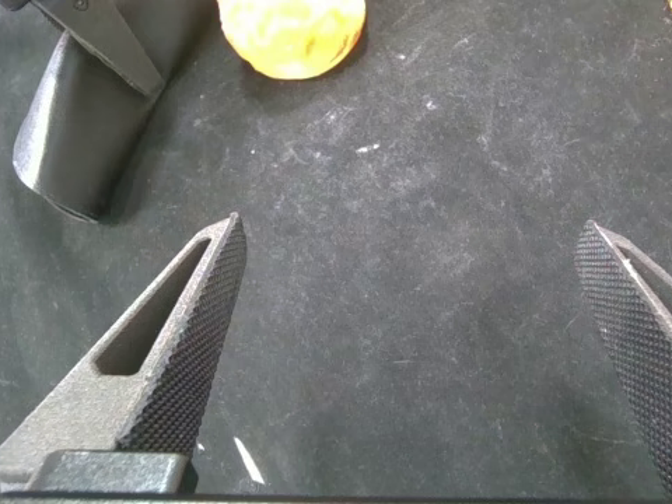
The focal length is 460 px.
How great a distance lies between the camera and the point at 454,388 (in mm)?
174

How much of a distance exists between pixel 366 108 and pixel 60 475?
201 millimetres

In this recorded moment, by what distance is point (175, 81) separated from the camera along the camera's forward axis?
281 mm

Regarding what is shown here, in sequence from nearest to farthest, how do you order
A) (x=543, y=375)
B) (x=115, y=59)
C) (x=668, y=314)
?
(x=668, y=314)
(x=543, y=375)
(x=115, y=59)

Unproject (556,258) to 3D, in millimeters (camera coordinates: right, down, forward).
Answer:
(89, 3, 177)

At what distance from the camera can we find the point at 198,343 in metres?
0.10

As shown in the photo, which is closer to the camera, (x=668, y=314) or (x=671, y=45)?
(x=668, y=314)

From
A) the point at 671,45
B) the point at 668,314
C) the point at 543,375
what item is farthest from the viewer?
the point at 671,45

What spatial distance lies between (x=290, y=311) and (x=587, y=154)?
0.481 feet

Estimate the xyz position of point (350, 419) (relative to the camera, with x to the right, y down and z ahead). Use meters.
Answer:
(0.006, 0.068, 0.184)

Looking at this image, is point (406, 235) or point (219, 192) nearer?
point (406, 235)

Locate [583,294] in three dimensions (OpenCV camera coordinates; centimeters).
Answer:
(9.7, 1.7, 16.9)

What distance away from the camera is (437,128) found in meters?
0.21

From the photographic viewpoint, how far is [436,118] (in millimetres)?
215

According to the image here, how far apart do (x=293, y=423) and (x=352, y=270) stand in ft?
0.23

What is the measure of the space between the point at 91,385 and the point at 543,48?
0.22 meters

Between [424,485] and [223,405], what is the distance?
3.68 inches

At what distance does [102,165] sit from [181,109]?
5.4 centimetres

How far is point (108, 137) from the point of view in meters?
0.25

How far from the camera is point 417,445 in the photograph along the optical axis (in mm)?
172

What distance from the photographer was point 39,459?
0.227 feet

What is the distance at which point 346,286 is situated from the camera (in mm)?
203

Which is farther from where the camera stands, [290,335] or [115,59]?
[115,59]
